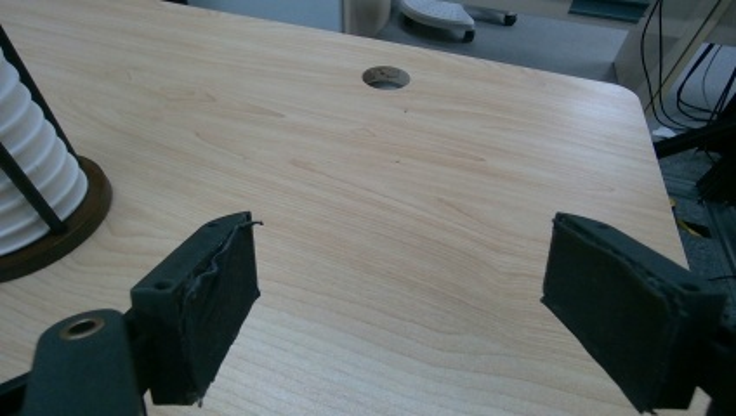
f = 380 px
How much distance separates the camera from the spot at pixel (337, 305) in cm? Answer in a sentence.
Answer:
I'd estimate 21 cm.
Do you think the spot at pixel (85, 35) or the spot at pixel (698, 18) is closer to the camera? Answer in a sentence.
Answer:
The spot at pixel (85, 35) is closer to the camera.
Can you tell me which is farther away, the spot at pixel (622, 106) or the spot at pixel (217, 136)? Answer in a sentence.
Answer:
I'd go with the spot at pixel (622, 106).
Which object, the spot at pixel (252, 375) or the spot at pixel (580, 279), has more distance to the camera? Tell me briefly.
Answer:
the spot at pixel (252, 375)
